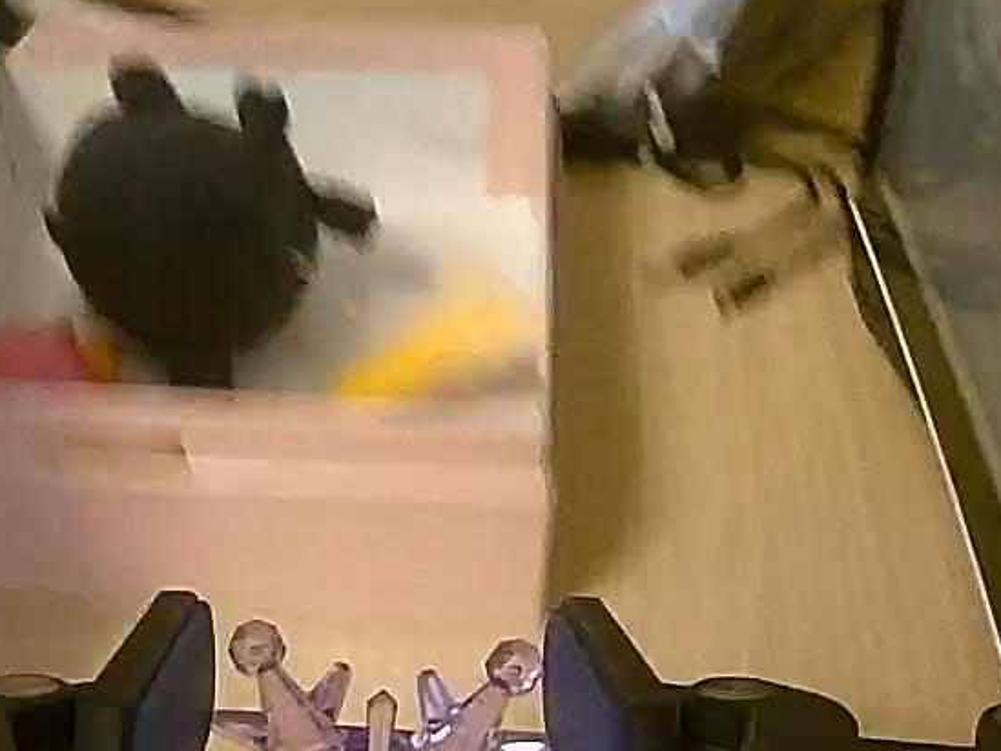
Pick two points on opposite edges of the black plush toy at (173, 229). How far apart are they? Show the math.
Actual size ≈ 8.4 cm
Edge pixels: (94, 316), (287, 107)
Size in the image = √((287 - 94)² + (316 - 107)²) = 284 px
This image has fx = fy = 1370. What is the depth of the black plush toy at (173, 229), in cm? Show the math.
Distance = focal length × actual size / size in the image = 1370 × 8.4 / 284 = 40.5 cm
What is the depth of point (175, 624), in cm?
12.5
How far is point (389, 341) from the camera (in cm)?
41.4
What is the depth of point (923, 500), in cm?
36.6
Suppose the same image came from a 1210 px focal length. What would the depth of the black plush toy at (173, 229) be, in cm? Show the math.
Distance = focal length × actual size / size in the image = 1210 × 8.4 / 284 = 35.8 cm
